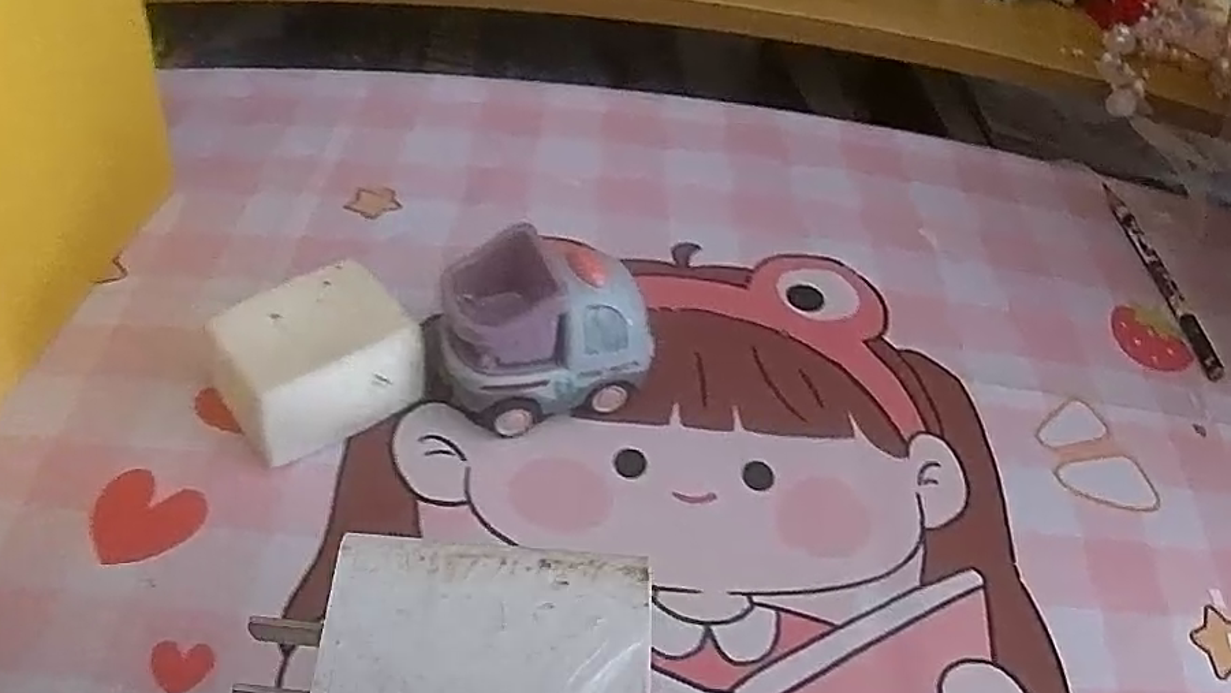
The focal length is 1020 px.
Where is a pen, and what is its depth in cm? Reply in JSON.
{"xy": [1166, 284], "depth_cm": 34.1}
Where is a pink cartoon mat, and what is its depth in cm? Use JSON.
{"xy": [913, 264], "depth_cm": 34.9}
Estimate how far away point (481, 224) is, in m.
0.359
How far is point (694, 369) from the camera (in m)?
0.311
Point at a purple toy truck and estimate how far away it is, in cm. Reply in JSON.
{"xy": [537, 349], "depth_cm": 27.6}
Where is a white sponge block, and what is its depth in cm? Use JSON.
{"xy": [314, 356], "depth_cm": 27.5}
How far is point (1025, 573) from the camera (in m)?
0.260
